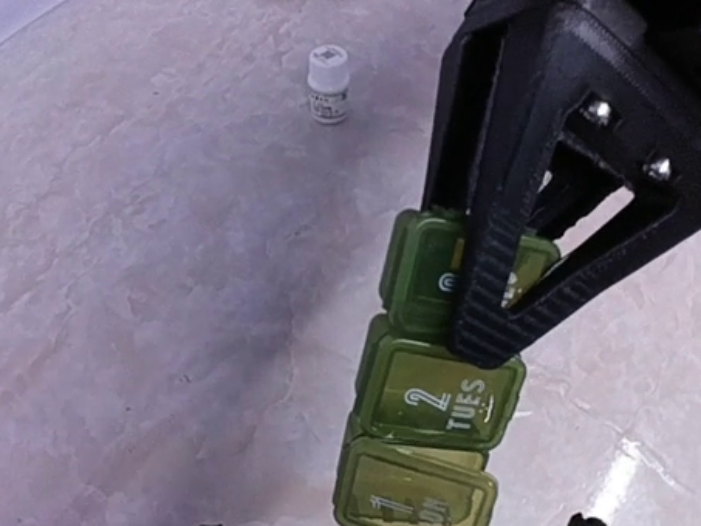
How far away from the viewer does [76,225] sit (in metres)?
0.33

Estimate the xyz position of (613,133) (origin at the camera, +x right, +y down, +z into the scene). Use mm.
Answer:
(54, -27, 102)

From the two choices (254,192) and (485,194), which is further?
(254,192)

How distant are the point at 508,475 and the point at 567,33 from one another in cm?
22.9

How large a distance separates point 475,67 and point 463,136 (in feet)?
0.06

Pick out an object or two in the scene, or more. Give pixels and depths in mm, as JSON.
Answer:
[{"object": "bottle", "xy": [328, 82], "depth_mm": 350}, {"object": "containers", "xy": [430, 420], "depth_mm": 132}]

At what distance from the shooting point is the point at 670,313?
308 mm

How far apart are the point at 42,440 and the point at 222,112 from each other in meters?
0.25

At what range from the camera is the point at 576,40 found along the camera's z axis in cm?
9.0

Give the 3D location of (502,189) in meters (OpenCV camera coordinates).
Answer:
(0.031, -0.015, 0.107)

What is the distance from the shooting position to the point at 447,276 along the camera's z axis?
0.404ft

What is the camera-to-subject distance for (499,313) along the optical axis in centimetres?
11.9

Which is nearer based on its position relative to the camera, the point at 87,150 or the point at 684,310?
the point at 684,310

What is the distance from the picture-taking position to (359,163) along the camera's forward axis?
1.188 ft

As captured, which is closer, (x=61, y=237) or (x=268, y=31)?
(x=61, y=237)

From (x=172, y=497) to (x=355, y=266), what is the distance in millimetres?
164

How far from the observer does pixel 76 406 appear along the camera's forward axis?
0.882ft

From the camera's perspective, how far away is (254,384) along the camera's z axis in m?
0.28
